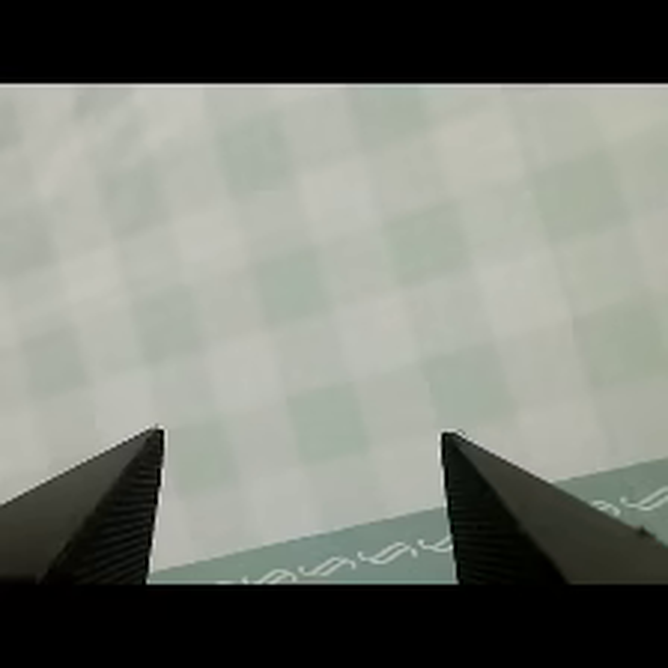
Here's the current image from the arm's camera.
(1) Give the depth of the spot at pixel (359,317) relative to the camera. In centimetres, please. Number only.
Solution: 38.2
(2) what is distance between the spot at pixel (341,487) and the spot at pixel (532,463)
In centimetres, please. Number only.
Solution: 10.0
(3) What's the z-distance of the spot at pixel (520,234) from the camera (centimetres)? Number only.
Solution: 36.0
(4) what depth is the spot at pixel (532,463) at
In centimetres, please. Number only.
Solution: 36.4
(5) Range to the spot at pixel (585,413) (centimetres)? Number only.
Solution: 35.7
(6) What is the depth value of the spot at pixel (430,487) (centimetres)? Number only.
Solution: 37.7
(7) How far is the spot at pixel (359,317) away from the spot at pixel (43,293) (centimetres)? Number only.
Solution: 19.2
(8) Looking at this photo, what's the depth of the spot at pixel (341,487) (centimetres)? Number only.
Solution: 38.8
